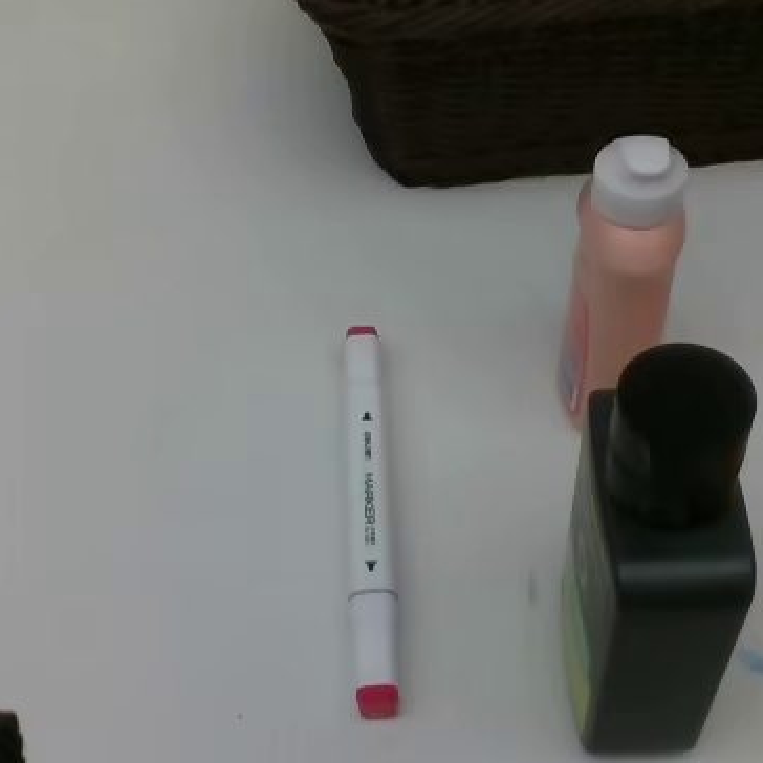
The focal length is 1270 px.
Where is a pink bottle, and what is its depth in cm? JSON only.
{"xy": [627, 271], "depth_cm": 38.7}
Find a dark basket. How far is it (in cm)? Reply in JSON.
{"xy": [655, 32], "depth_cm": 46.2}
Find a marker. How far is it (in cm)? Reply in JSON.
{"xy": [372, 522], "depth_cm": 41.5}
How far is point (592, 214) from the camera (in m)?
0.385
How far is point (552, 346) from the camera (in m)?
0.480
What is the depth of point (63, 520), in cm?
43.6
